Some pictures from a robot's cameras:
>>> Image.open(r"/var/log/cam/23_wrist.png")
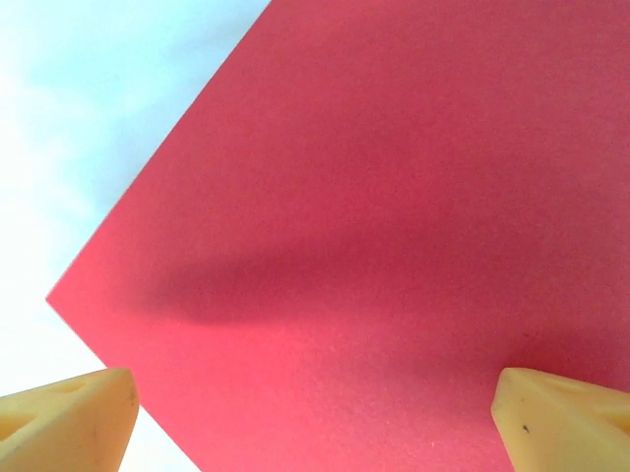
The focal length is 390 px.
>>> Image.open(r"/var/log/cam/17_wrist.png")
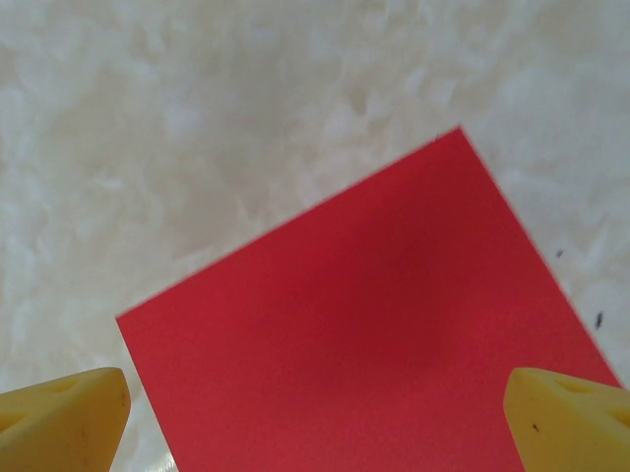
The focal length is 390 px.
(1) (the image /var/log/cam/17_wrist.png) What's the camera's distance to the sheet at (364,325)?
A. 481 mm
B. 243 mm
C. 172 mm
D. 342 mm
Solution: C
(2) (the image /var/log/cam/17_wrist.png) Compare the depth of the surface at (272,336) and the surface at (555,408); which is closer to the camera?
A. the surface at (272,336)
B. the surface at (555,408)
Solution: B
